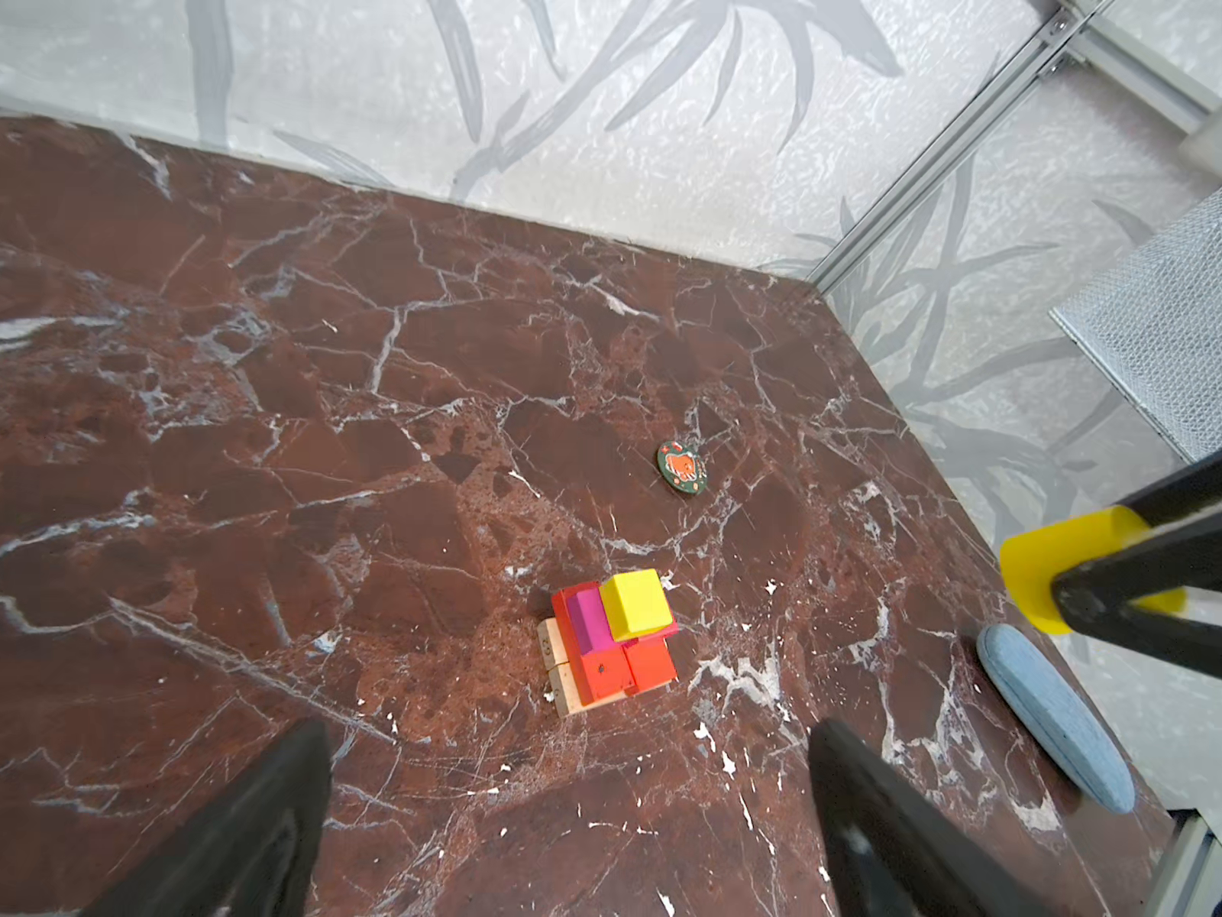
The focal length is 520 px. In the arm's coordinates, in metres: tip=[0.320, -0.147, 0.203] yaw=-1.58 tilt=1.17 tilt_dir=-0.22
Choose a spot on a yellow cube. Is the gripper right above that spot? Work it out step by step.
Yellow cube: at (636, 609)
Spot straight below the gripper: (383, 834)
Error right in the picture ≈ 0.102 m
Error up in the picture ≈ 0.091 m
Picture right, in the arm's axes = (cos(yaw), sin(yaw)) = (cos(-1.58), sin(-1.58)) = (-0.009, -1.000)
Picture up, in the arm's axes = (-sin(yaw), cos(yaw)) = (1.000, -0.009)
Move = error right × picture right + error up × picture up = 0.102 × (-0.009, -1.000) + 0.091 × (1.000, -0.009) = (0.090, -0.103) m
New position = tip + move = (0.320, -0.147) + (0.090, -0.103) = (0.410, -0.250) m
Distance to move = √(0.090² + (-0.103)²) = 0.137 m
Lined up (within 0.02 m)? 0.137 ≥ 0.02, so no
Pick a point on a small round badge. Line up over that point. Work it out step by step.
Small round badge: at (677, 456)
Spot straight below the gripper: (383, 834)
Error right in the picture ≈ 0.191 m
Error up in the picture ≈ 0.253 m
Picture right, in the arm's axes = (cos(yaw), sin(yaw)) = (cos(-1.58), sin(-1.58)) = (-0.009, -1.000)
Picture up, in the arm's axes = (-sin(yaw), cos(yaw)) = (1.000, -0.009)
Move = error right × picture right + error up × picture up = 0.191 × (-0.009, -1.000) + 0.253 × (1.000, -0.009) = (0.251, -0.193) m
New position = tip + move = (0.320, -0.147) + (0.251, -0.193) = (0.571, -0.340) m
Distance to move = √(0.251² + (-0.193)²) = 0.317 m
Lined up already (within 0.02 m)? 0.317 ≥ 0.02, so no
